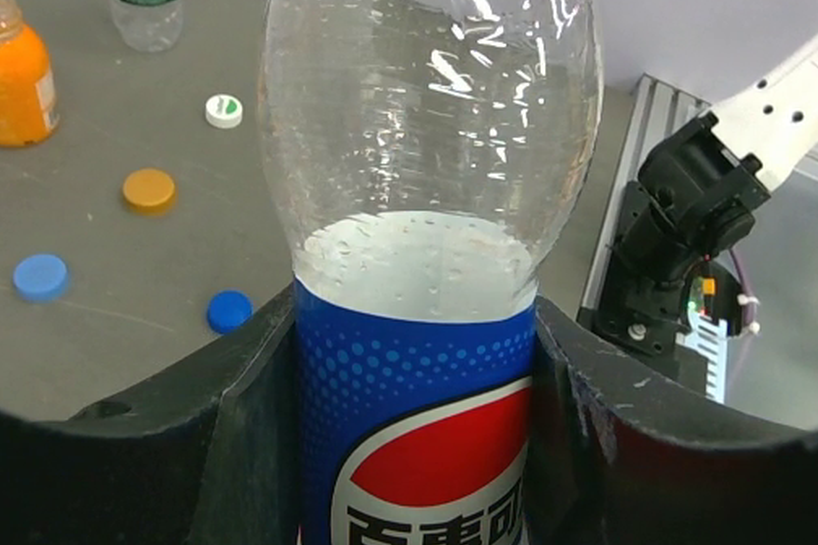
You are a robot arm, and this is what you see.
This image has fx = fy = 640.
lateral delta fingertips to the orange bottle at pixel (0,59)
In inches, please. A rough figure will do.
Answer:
left 12 in
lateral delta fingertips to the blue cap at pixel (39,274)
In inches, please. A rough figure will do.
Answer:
left 10 in
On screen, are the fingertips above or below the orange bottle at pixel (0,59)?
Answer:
below
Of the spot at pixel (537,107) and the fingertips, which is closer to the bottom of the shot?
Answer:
the fingertips
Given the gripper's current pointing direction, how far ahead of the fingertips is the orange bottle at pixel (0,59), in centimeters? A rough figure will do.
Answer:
approx. 28 cm
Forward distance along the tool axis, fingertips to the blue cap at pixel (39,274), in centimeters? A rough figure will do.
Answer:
approx. 16 cm
